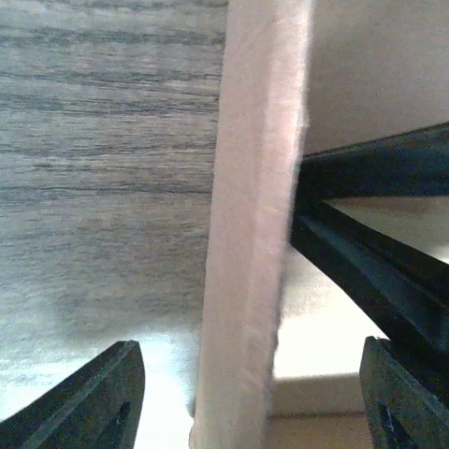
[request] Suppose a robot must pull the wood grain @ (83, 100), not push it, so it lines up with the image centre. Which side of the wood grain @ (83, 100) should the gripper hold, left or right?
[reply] right
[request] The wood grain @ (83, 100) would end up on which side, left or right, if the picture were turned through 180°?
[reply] right
